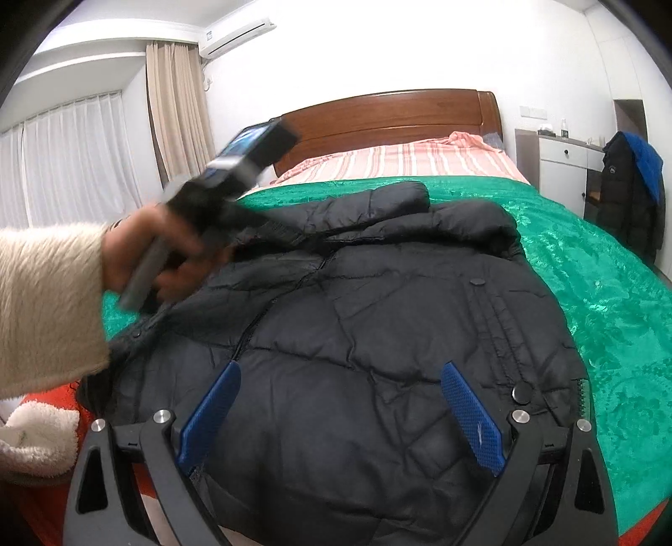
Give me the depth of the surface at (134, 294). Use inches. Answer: ~6.3 inches.
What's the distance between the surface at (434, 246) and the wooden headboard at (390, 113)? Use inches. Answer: ~71.4 inches.
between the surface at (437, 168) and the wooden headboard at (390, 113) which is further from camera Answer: The wooden headboard at (390, 113).
